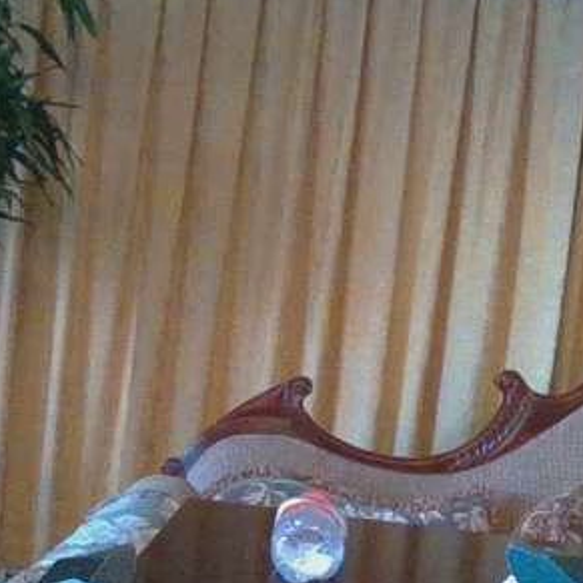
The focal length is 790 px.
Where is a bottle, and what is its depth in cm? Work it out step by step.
Location: (309, 527)
Edge pixels: (273, 537), (345, 537)
Apparent span = 345 − 273 = 72 px
Physical span ≈ 6.6 cm
Distance = focal length × physical span ÷ apparent span = 790 × 6.6 ÷ 72 = 72.4 cm
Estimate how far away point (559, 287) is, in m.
2.562
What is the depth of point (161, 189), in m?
2.661
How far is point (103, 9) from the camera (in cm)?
262.6
